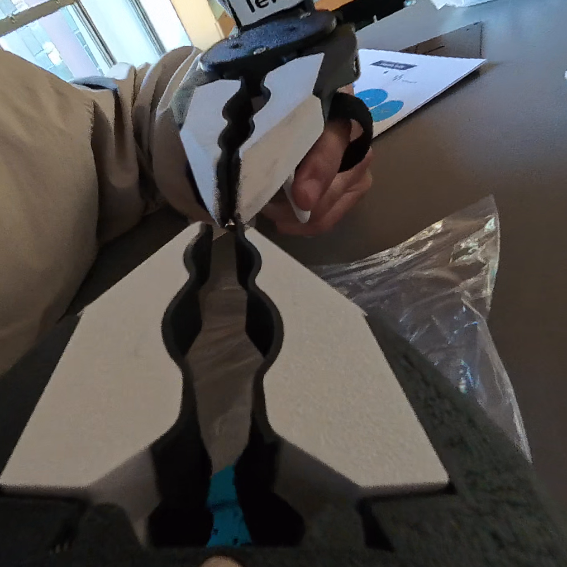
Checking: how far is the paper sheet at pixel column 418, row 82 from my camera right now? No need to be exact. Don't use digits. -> Forty-four centimetres
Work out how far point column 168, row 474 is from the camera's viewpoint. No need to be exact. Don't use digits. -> Seven centimetres
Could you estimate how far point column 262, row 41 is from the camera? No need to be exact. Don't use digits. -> Twenty-three centimetres
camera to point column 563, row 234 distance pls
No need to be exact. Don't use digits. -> Twenty-four centimetres
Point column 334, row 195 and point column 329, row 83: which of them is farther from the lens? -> Point column 334, row 195
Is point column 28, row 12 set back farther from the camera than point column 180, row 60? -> Yep
